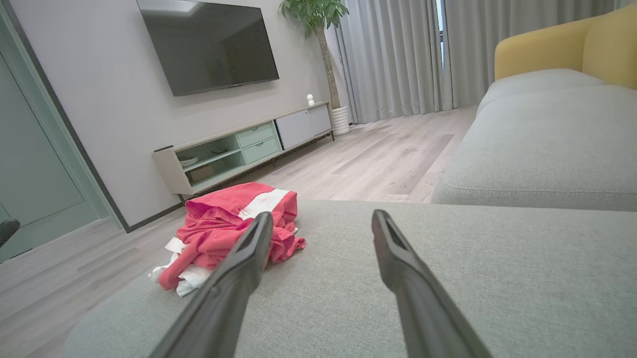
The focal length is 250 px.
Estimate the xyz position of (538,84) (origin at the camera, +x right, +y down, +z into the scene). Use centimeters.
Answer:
(120.3, -62.7, 129.4)

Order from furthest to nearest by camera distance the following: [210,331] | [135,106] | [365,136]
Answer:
[365,136] > [135,106] > [210,331]

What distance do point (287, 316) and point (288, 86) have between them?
10.077ft

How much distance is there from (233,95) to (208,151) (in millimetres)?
653

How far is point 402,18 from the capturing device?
9.869 feet

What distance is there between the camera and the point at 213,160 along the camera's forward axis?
1.985 m

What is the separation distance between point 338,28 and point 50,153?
359.1cm

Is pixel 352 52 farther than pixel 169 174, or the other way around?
pixel 352 52

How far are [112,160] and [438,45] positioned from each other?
3541mm

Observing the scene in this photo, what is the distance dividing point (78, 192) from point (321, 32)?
10.128 ft

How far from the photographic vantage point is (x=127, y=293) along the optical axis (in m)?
0.414

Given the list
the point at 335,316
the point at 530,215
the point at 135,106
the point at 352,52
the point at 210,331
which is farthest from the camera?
the point at 352,52

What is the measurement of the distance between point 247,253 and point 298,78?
11.001ft

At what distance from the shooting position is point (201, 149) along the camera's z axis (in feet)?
6.891

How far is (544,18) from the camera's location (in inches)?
89.99

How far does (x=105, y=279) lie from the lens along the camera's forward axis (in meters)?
1.251

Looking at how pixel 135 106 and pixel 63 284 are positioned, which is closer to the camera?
pixel 63 284

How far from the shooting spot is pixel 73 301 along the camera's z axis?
44.92 inches

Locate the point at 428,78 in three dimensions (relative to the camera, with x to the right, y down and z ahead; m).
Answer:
(1.404, -1.549, 3.127)

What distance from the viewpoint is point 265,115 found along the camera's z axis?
2704 millimetres

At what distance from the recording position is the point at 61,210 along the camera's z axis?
2.050 m

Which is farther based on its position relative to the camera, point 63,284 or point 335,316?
point 63,284

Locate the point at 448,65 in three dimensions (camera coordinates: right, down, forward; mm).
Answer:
(1572, -1624, 2946)
